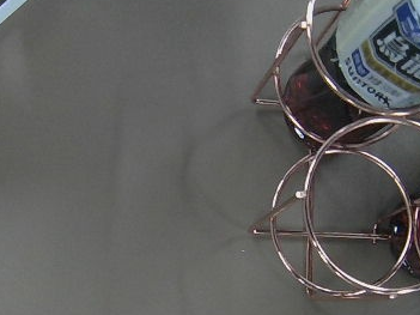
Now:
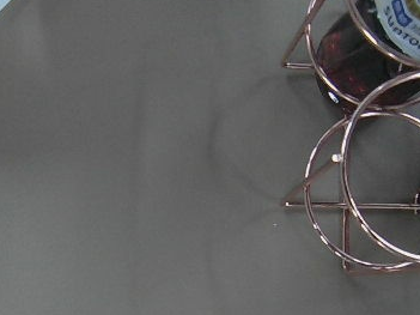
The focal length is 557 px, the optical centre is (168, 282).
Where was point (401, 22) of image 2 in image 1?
[360, 72]
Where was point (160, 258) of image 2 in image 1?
[134, 280]
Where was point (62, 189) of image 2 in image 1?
[40, 212]
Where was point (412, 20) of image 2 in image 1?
[369, 72]
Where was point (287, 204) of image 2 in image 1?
[255, 231]
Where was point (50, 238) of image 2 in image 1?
[28, 260]
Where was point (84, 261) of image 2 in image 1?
[60, 282]
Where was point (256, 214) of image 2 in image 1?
[226, 241]
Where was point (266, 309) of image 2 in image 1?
out of view
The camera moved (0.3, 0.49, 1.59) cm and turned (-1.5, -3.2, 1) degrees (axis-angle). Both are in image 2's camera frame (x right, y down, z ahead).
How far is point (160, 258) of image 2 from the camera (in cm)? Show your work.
In image 1: (134, 280)
Lens distortion: small
With the camera's turn undone = (134, 280) rotated by (1.5, 3.2, -1) degrees = (165, 266)
Shift in y = 266 − 258 = 8 px, too small to triangulate
Depth by eye ≈ 36.0 cm
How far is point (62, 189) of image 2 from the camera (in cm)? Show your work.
In image 1: (40, 212)
Lens distortion: small
With the camera's turn undone = (40, 212) rotated by (1.5, 3.2, -1) degrees = (71, 200)
Shift in y = 200 − 189 = 11 px
Pixels from centre = 200 − 282 = -82 px
Depth = (focal length × move down − pixels from centre × move ahead) ÷ shift = (557 × 0.49 − (-82) × 1.59) ÷ 11 = (272.93 − (-130.38)) ÷ 11 = 403.31 ÷ 11 = 36.7 cm
